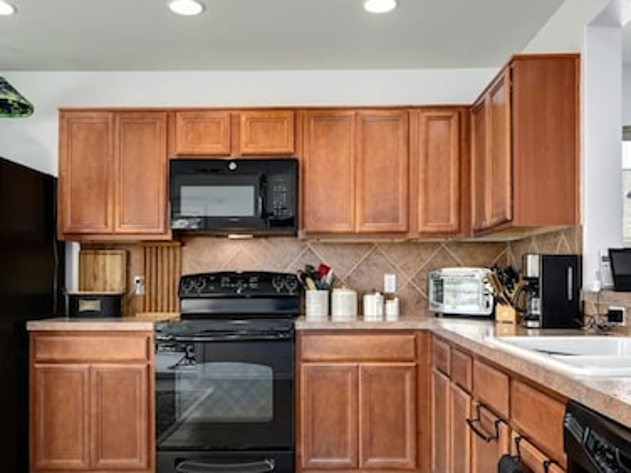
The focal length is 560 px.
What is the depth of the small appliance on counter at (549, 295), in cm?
247.7
